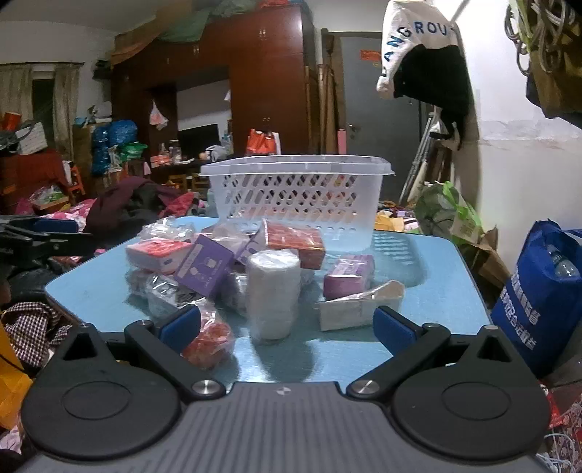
greater camera distance (point (x=446, y=144), the white wrapped roll seen at (x=273, y=295)) = point (x=446, y=144)
greater camera distance (point (x=331, y=72), point (x=437, y=142)) = point (x=331, y=72)
greater camera distance (point (x=141, y=40), point (x=307, y=191)) = point (x=141, y=40)
distance camera to point (x=134, y=140) = 9.0 ft
dist point (x=134, y=140) to the white wrapped roll seen at (x=273, y=295) = 11.2 ft
lens-to-point (x=127, y=114) distance = 9.2 ft
